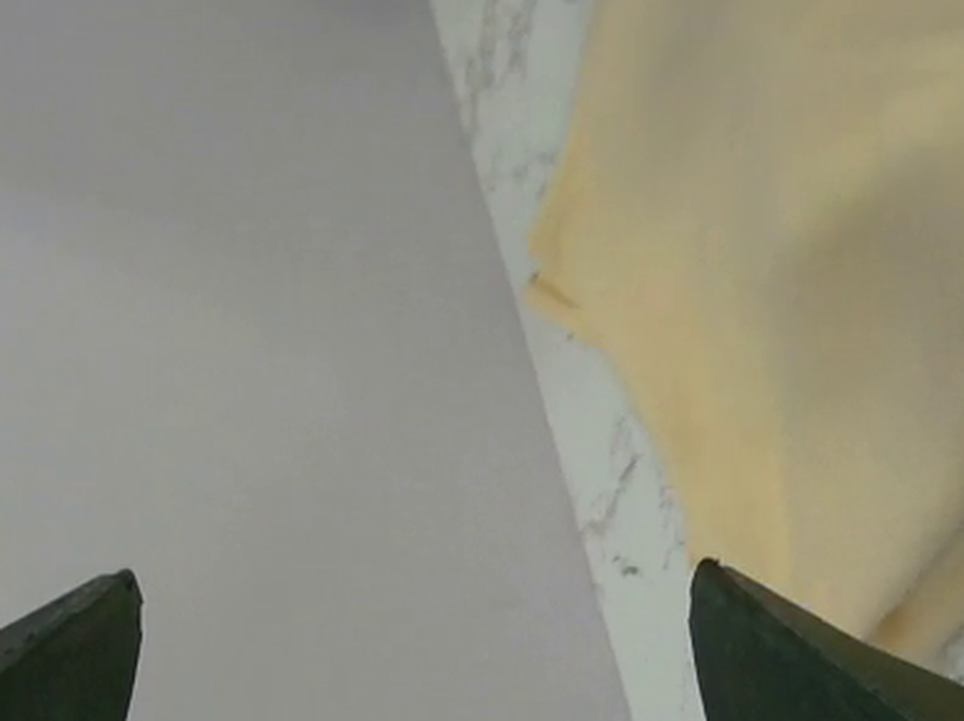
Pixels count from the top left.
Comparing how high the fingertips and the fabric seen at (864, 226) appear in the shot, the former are lower.
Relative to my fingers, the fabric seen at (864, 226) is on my right.
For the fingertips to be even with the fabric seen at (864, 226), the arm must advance 4.4 inches.
